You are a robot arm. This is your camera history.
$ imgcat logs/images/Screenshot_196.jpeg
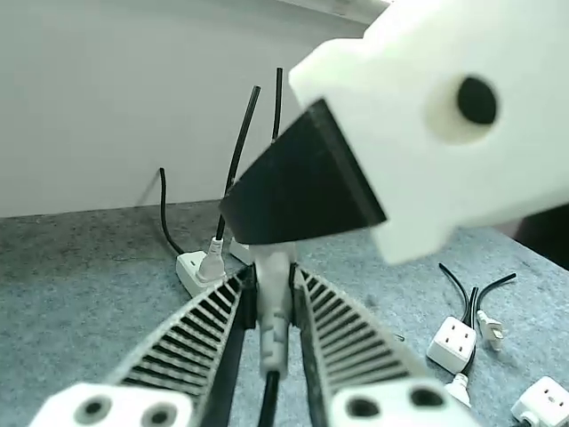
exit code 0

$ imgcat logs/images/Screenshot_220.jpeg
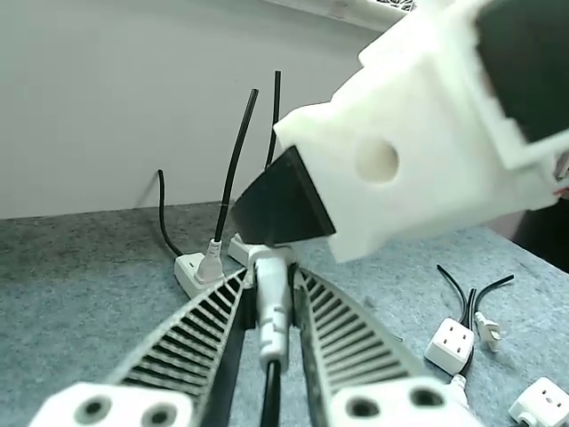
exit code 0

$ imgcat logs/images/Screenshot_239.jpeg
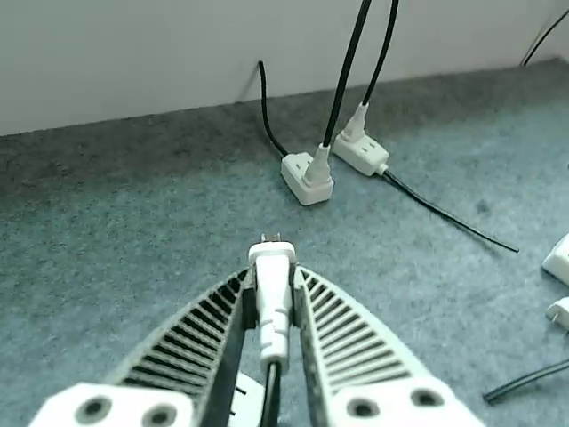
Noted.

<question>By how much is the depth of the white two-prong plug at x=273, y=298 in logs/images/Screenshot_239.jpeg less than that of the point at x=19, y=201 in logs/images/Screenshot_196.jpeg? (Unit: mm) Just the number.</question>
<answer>320</answer>
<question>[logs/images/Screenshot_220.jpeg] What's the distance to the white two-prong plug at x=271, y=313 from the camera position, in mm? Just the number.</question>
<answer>116</answer>
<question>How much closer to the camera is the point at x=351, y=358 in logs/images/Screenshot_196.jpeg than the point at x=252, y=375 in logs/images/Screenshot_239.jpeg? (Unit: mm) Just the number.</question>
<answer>159</answer>
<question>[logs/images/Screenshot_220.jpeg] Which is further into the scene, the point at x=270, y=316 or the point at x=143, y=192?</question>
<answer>point at x=143, y=192</answer>
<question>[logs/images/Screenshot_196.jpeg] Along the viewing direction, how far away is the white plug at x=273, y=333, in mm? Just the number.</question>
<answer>116</answer>
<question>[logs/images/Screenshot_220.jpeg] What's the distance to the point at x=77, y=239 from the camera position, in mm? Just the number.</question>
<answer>433</answer>
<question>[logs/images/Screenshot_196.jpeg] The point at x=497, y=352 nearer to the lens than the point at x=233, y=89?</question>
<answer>yes</answer>
